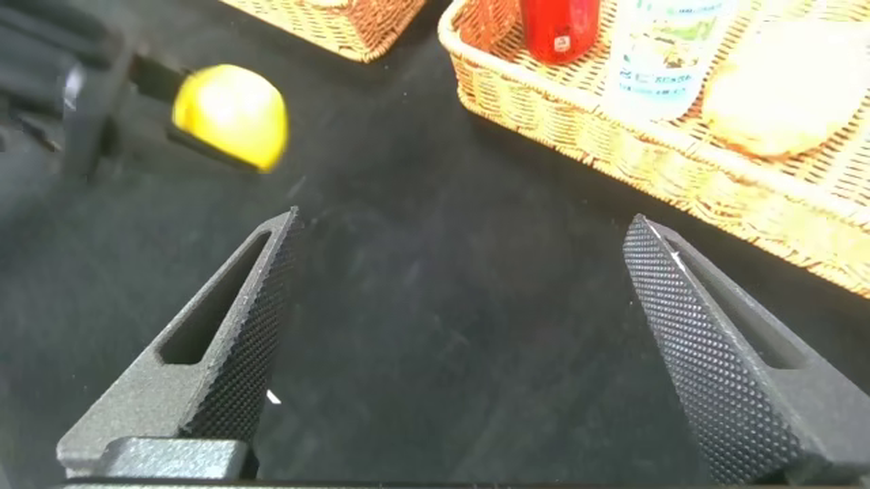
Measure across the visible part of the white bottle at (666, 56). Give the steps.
Physical size ≈ 5.6 cm
Edges: (612, 49), (710, 63)
Apparent size = sqrt((710 - 612)^2 + (63 - 49)^2) = 99 px
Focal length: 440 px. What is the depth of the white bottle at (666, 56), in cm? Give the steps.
Distance = focal length * physical size / apparent size = 440 * 5.6 / 99 = 24.9 cm
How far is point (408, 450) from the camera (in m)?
0.277
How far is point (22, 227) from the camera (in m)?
0.455
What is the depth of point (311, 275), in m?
0.343
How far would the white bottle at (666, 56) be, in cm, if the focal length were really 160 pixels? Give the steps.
Distance = focal length * physical size / apparent size = 160 * 5.6 / 99 = 9.1 cm
